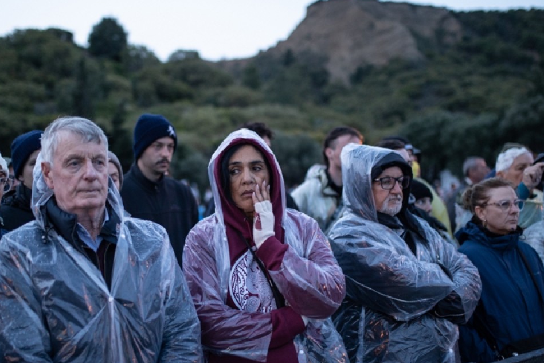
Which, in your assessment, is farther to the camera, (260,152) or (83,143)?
(260,152)

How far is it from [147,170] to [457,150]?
3637 cm

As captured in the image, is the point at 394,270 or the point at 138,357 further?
the point at 394,270

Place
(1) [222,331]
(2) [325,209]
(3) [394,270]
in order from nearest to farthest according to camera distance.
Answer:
(1) [222,331] → (3) [394,270] → (2) [325,209]

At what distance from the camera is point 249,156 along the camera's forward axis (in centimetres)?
232

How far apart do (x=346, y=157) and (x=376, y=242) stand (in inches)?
23.4

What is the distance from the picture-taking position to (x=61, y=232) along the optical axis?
1821 millimetres

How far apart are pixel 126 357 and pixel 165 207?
2.29 metres

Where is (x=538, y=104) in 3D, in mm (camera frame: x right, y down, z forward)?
(16403, -4709, 31793)

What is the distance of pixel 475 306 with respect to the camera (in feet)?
9.05

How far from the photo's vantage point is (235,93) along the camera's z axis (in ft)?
247

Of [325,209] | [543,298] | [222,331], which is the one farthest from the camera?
[325,209]

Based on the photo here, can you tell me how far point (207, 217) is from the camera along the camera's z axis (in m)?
2.51

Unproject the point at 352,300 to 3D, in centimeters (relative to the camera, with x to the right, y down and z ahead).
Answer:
(44, 66, 275)

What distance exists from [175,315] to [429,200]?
10.2 feet

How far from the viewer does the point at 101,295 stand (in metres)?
1.77

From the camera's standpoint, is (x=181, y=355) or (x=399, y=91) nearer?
(x=181, y=355)

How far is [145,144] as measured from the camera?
397cm

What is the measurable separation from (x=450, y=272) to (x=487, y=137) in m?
35.3

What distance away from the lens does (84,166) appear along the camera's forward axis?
6.16 feet

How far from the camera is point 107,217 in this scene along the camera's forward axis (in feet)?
6.52

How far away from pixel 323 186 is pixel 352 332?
2277 mm

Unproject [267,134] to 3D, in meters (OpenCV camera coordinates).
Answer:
(-0.05, -0.45, 4.80)
